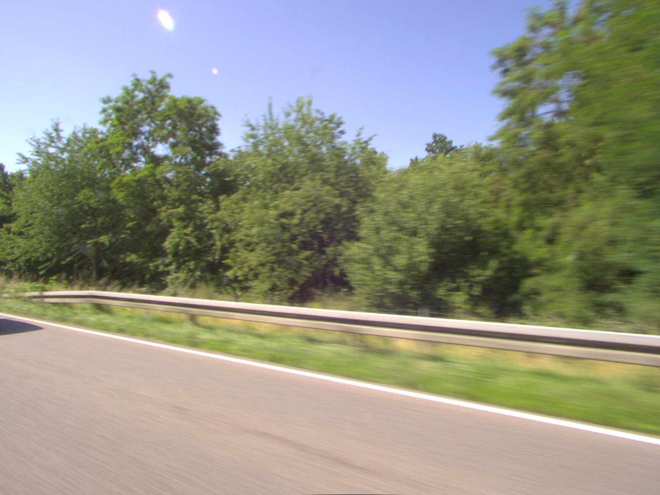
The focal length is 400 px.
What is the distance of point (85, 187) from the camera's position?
25410 millimetres

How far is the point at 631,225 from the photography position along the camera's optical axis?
9.67m

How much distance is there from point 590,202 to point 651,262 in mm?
5494

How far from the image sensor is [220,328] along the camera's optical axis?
26.7ft

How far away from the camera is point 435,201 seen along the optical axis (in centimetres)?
1435

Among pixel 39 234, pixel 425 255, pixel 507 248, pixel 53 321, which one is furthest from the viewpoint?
pixel 39 234

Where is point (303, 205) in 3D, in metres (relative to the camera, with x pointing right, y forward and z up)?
(-1.16, 18.14, 1.79)

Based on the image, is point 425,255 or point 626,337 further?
point 425,255

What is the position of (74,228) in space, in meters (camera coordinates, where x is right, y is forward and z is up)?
(-15.33, 25.24, 1.10)

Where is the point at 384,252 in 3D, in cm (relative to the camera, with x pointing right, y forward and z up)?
(205, 1506, -17)

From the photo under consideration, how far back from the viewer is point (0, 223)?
89.9 ft

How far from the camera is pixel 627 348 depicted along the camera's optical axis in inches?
421

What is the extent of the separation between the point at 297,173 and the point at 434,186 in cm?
814

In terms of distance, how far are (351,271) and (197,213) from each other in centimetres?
1087

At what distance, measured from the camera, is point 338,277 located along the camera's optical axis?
863 inches

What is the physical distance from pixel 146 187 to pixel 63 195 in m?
4.87

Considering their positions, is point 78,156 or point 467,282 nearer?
point 467,282

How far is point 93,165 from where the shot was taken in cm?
2438

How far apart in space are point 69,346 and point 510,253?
1520cm

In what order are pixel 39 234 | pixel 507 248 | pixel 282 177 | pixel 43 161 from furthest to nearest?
pixel 39 234 → pixel 43 161 → pixel 282 177 → pixel 507 248

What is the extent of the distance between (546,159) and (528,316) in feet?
17.8

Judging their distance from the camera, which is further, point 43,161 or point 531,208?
point 43,161

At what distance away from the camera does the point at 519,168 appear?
1511 centimetres
